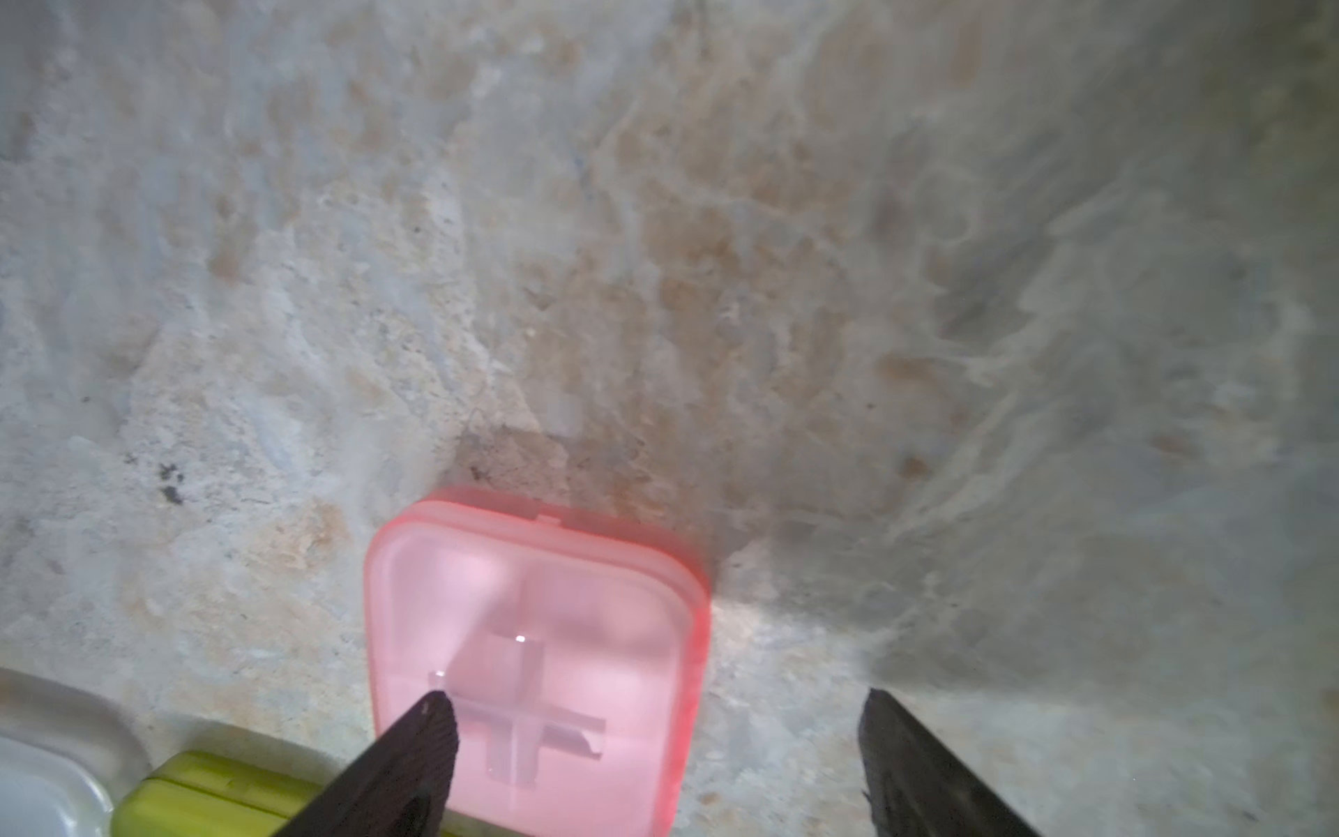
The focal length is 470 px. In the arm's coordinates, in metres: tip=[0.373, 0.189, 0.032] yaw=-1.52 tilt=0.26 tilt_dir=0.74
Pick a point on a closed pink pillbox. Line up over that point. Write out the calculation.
Closed pink pillbox: pixel (537, 639)
Going straight down, the gripper lands at: (654, 696)
Gap right in the image ≈ -0.026 m
Gap up in the image ≈ 0.009 m
Image right, in the arm's axes = (cos(yaw), sin(yaw)) = (cos(-1.52), sin(-1.52)) = (0.051, -0.999)
Image up, in the arm's axes = (-sin(yaw), cos(yaw)) = (0.999, 0.051)
Move = gap right × image right + gap up × image up = -0.026 × (0.051, -0.999) + 0.009 × (0.999, 0.051) = (0.008, 0.026) m
Goal = tip + move = (0.373, 0.189) + (0.008, 0.026) = (0.381, 0.215) m
Distance to move = √(0.008² + 0.026²) = 0.027 m
Already lined up (within 0.02 m)? 0.027 ≥ 0.02, so no
